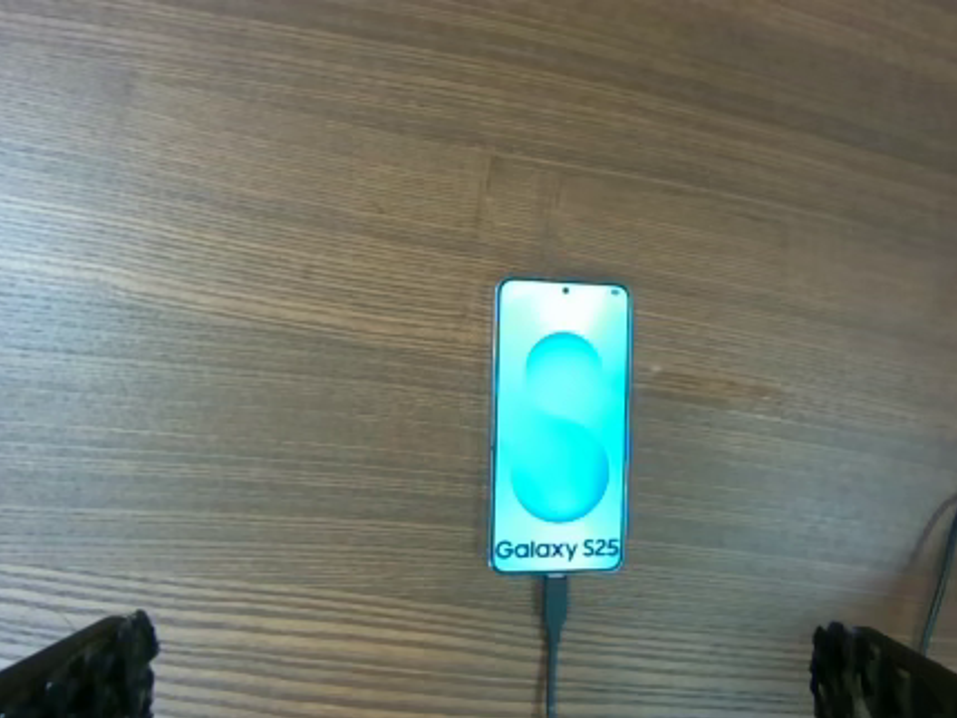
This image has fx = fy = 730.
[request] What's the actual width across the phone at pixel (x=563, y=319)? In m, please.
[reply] 0.069 metres
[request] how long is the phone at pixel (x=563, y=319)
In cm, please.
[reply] 14.4 centimetres
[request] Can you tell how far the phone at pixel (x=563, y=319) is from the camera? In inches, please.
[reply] 14.0 inches
